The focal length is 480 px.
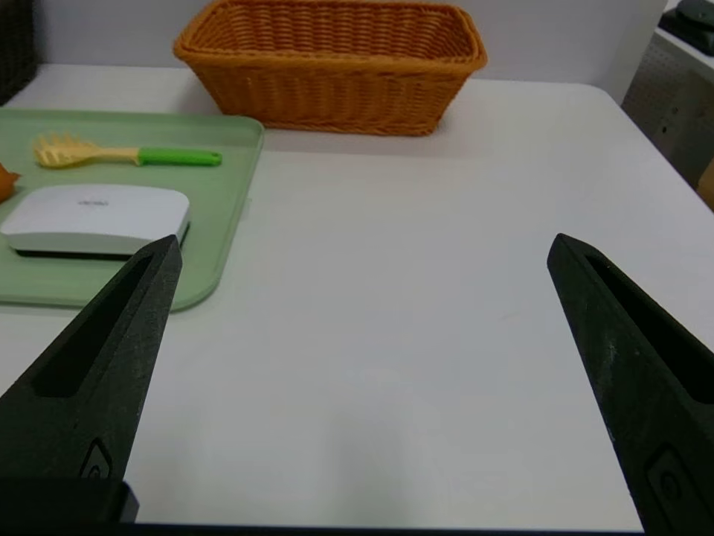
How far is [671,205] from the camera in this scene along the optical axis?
446 millimetres

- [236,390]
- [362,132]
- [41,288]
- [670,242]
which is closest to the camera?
[236,390]

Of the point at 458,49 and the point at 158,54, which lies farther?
the point at 158,54

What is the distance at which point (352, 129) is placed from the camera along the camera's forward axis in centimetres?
49.7

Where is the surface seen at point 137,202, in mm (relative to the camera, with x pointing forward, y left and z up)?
(349, 164, 49)

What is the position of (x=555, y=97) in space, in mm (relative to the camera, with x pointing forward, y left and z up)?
(599, -238, 205)

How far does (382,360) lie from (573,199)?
0.255 m

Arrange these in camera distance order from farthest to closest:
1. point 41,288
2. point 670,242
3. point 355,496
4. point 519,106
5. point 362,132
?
point 519,106 > point 362,132 > point 670,242 > point 41,288 > point 355,496

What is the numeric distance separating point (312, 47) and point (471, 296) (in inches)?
15.42

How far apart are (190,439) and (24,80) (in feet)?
1.757

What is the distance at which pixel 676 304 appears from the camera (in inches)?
13.91

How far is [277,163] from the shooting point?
17.94 inches

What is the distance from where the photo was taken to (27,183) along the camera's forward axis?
40.8 centimetres

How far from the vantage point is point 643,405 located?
0.083 meters

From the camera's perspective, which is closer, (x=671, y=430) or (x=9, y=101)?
(x=671, y=430)

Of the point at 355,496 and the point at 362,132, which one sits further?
the point at 362,132

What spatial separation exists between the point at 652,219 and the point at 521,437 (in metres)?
0.261

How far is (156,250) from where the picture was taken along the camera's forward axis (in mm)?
106

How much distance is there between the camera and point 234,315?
0.318 m

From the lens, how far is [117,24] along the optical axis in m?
0.582

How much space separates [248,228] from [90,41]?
1.381ft

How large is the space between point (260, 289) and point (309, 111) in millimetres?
224

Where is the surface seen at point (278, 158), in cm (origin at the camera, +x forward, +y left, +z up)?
(46.0, 7.6, 10.5)
